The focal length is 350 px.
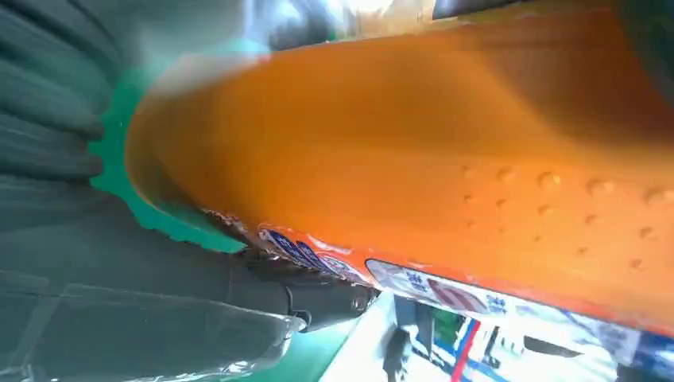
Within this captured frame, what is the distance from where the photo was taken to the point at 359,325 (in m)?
0.788

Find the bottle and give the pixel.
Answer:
[445,150]
